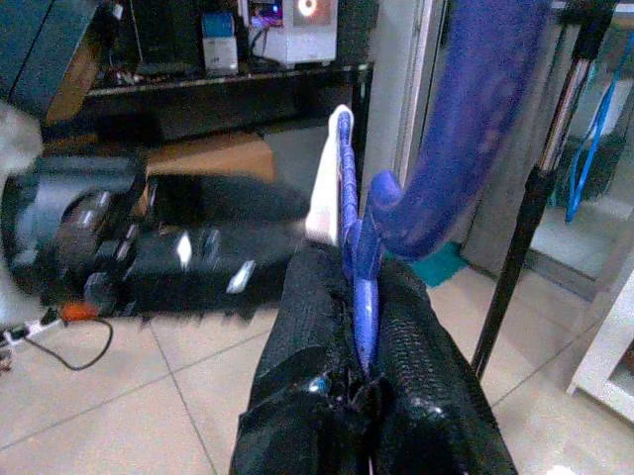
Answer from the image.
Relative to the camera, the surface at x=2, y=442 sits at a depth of 36 inches.
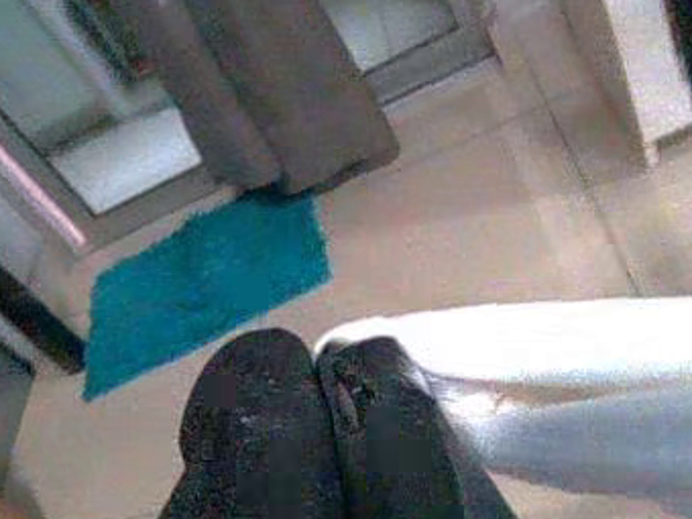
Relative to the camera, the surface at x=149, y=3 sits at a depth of 45 inches.
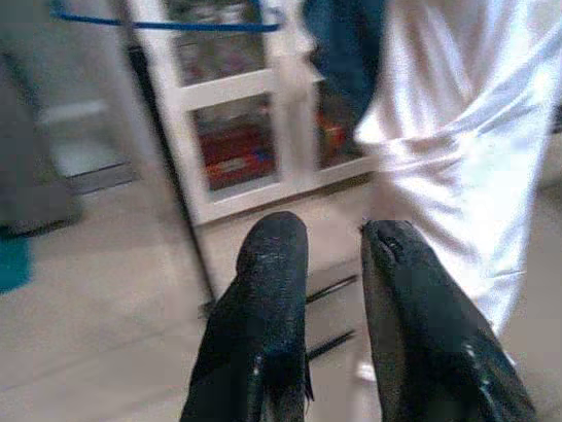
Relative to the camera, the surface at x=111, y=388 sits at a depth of 37 inches.
